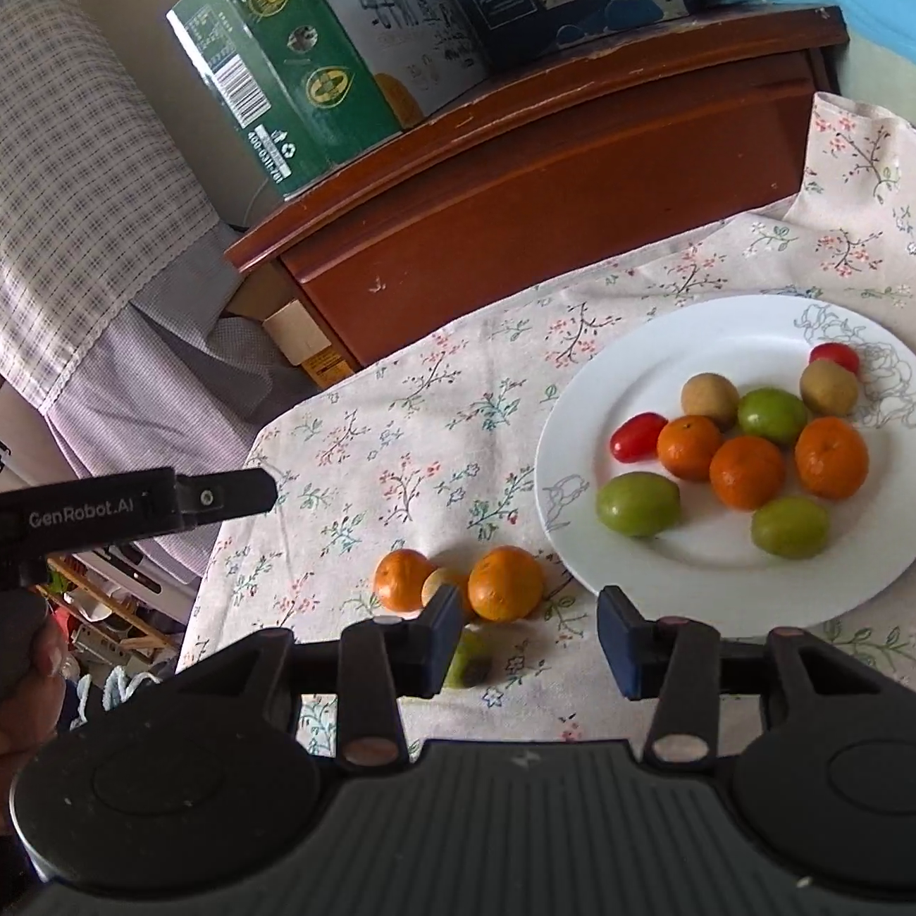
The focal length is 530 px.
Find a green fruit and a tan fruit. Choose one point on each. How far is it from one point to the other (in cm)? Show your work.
Green fruit: pixel (639, 504), depth ≈ 21.2 cm
Tan fruit: pixel (831, 389), depth ≈ 20.4 cm
Offset in the image plane ≈ 10.4 cm
Depth offset = 21.2 - 20.4 = 0.8 cm
Distance = sqrt(offset in the image plane^2 + depth offset^2) = sqrt(10.4^2 + 0.8^2) = 10.4 cm
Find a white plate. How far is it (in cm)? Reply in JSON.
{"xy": [706, 571], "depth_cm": 20.0}
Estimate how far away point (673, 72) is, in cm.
25.1
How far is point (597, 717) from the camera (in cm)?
18.8
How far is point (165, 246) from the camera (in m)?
0.478
